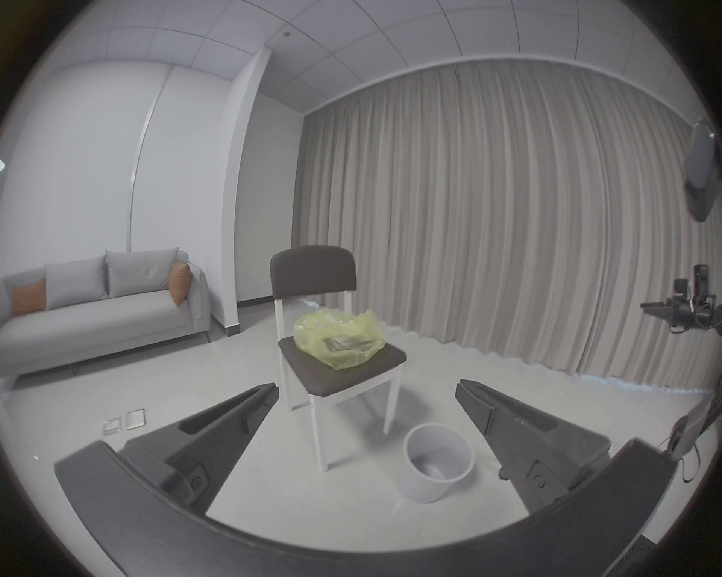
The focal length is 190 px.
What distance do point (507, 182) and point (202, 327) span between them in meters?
2.697

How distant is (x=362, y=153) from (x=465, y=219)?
138.7 cm

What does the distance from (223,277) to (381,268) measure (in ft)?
4.946

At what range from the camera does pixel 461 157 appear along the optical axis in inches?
54.43

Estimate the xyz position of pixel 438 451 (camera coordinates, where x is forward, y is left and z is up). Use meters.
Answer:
(0.570, -0.290, -0.611)

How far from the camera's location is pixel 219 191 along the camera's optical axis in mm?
1336

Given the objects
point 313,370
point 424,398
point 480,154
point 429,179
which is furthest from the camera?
point 429,179

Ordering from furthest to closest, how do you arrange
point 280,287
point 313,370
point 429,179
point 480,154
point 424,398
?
point 429,179
point 480,154
point 424,398
point 280,287
point 313,370

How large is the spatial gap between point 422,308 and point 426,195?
106.6 centimetres

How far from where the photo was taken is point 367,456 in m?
0.641

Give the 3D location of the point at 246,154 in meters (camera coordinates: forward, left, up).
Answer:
(1.926, 1.452, 1.709)

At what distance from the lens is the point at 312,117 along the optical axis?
92.70 inches

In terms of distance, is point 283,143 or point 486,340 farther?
point 283,143

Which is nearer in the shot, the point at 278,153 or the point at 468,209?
the point at 468,209

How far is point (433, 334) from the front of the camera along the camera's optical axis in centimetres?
177.2

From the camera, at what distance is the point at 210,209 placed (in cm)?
145.1

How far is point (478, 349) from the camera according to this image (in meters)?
1.511

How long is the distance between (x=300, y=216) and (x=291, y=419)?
2.546m

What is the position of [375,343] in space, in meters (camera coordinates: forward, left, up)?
(0.657, -0.048, -0.186)

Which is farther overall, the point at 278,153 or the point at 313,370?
the point at 278,153

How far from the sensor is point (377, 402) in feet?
3.219

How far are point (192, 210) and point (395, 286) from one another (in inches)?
92.87

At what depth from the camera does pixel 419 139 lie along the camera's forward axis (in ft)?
5.073
